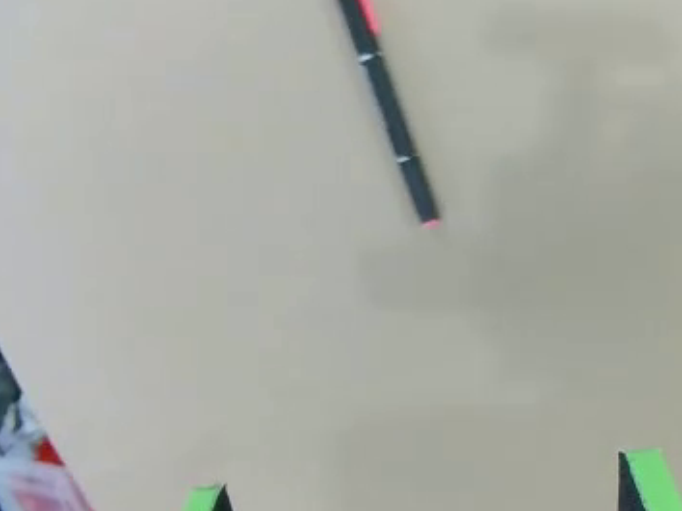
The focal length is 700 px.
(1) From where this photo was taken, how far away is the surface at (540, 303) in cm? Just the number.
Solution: 33.3
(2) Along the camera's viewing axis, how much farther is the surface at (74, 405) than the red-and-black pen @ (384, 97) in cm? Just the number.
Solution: 12.1
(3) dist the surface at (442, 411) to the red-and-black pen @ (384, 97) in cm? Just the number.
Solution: 16.5
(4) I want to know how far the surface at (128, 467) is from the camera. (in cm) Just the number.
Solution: 44.7
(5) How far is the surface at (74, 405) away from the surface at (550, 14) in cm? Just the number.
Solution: 38.5
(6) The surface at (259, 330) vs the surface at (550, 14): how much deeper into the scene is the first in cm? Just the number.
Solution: 8.2
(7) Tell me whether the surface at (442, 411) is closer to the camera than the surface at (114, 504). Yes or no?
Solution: yes
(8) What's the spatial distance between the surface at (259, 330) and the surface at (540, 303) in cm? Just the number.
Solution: 15.6
